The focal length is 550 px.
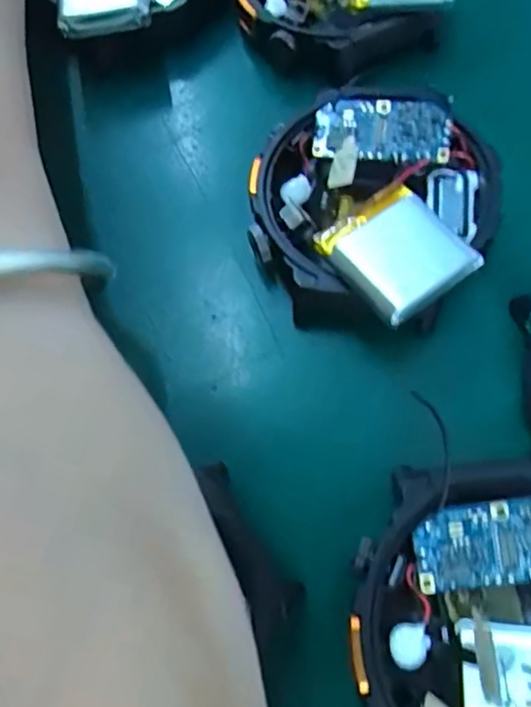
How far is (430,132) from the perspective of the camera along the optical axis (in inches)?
4.38

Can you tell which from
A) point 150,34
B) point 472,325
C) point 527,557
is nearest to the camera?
point 527,557

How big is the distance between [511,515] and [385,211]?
0.183 feet

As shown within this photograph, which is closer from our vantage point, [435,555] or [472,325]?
[435,555]

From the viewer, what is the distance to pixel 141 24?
129mm

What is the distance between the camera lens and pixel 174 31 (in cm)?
13.0

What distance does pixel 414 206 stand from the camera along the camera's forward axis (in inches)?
3.94

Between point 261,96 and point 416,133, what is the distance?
0.133 ft

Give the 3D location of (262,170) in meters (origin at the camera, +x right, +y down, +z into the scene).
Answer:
(-0.001, -0.038, 0.113)

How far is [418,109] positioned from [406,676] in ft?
0.337

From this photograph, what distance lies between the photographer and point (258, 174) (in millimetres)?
113

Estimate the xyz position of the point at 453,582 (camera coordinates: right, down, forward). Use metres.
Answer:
(0.029, 0.036, 0.086)

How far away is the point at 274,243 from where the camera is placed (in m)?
0.107

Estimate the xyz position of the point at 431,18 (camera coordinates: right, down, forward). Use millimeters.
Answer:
(38, -76, 125)

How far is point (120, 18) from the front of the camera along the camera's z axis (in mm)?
124

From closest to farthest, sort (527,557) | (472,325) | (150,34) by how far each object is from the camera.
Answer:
(527,557)
(472,325)
(150,34)

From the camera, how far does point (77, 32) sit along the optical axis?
0.413 ft

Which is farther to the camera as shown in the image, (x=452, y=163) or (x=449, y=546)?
(x=452, y=163)

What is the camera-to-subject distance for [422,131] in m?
0.112

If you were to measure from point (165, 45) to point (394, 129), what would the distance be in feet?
0.197

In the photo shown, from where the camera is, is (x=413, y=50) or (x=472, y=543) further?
(x=413, y=50)
